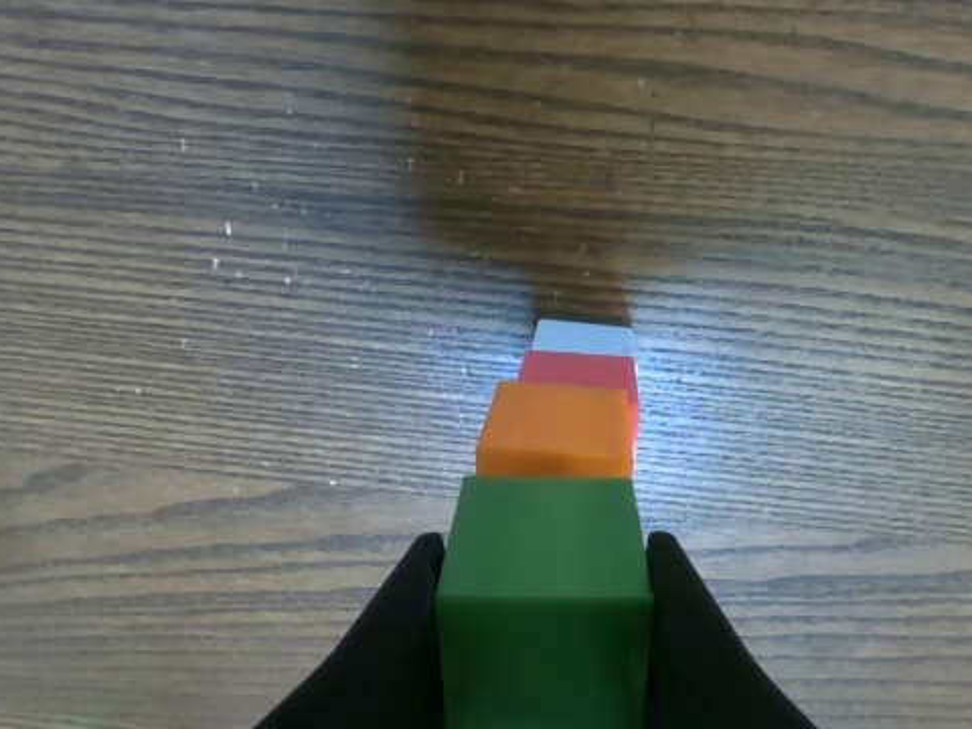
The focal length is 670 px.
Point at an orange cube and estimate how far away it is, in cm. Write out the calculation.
Pixel: (555, 432)
Edge pixels: (485, 428), (629, 430)
Size in pixels = sqrt((629 - 485)^2 + (430 - 428)^2) = 144 px
Actual size: about 2.5 cm
Distance = focal length * actual size / size in pixels = 670 * 2.5 / 144 = 11.6 cm
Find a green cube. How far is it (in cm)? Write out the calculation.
Pixel: (543, 588)
Edge pixels: (436, 603), (651, 603)
Size in pixels = 651 - 436 = 215 px
Actual size: about 2.6 cm
Distance = focal length * actual size / size in pixels = 670 * 2.6 / 215 = 8.1 cm
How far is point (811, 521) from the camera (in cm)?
19.7
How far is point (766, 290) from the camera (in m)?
0.172
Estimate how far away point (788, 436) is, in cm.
18.7
